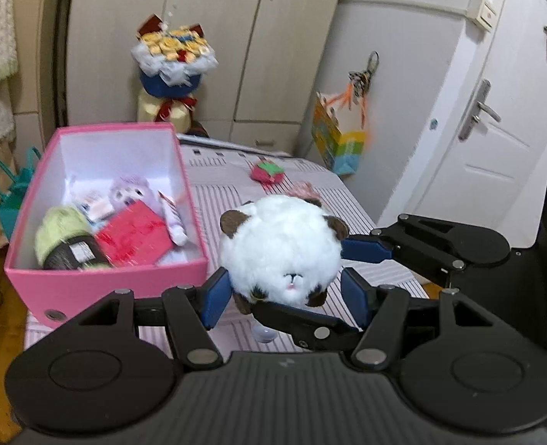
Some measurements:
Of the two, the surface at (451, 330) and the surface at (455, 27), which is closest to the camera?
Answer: Closer: the surface at (451, 330)
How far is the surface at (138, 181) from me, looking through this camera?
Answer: I'd estimate 42 centimetres.
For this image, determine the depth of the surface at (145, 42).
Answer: Its depth is about 65 centimetres.
